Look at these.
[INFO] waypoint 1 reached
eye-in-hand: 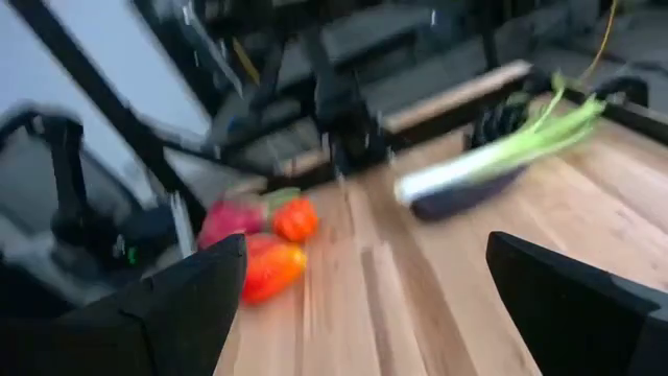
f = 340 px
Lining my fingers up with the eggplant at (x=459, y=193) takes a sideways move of 152mm to the right.
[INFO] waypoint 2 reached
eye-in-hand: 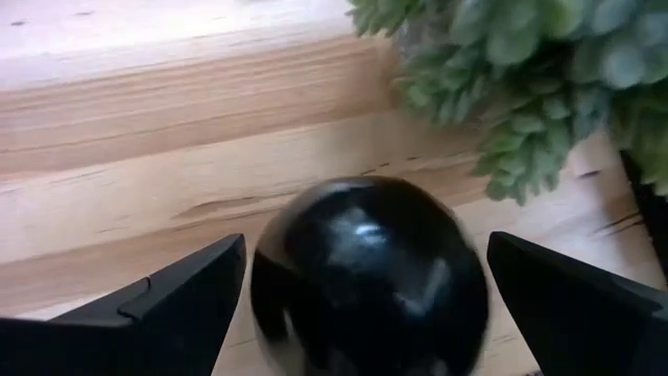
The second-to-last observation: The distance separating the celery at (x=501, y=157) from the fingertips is 437mm.
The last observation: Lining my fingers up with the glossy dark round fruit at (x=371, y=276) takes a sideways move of 4mm to the left.
